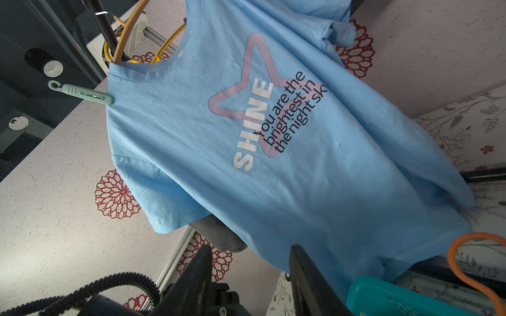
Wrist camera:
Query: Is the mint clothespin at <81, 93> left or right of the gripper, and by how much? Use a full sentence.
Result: The lateral shift required before the jaws line up with the mint clothespin at <81, 93> is 24.6 centimetres to the left.
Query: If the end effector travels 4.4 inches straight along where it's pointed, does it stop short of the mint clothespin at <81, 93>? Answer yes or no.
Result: yes
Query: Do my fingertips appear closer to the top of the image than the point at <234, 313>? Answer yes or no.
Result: Yes.
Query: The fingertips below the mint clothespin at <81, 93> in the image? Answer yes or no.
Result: Yes.
